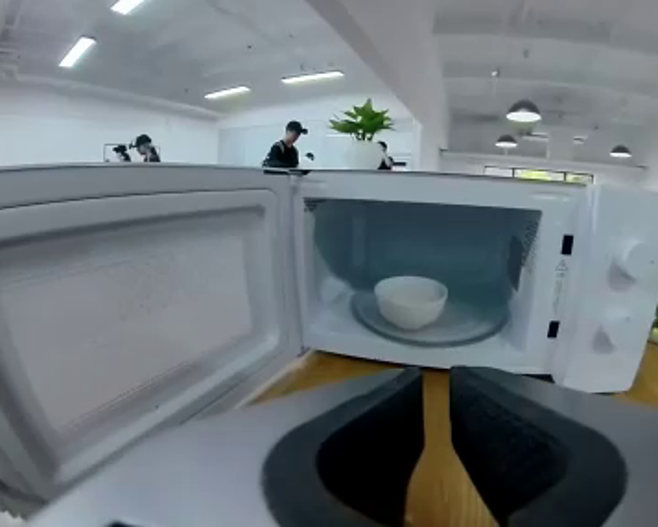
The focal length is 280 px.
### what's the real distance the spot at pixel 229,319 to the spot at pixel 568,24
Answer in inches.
Straight-line distance, the spot at pixel 229,319 to the spot at pixel 568,24: 184.5 in.

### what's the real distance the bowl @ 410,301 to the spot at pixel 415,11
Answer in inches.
Straight-line distance, the bowl @ 410,301 to the spot at pixel 415,11: 144.7 in.

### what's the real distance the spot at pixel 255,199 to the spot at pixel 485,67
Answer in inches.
Straight-line distance, the spot at pixel 255,199 to the spot at pixel 485,67: 203.2 in.

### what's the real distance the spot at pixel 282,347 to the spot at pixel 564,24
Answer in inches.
Straight-line distance, the spot at pixel 282,347 to the spot at pixel 564,24: 183.6 in.

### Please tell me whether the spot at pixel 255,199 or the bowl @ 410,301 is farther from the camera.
Comparing how far the spot at pixel 255,199 and the bowl @ 410,301 are from the camera, the farther is the bowl @ 410,301.

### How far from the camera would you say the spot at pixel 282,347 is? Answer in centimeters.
In this image, the depth of the spot at pixel 282,347 is roughly 36.2 cm.

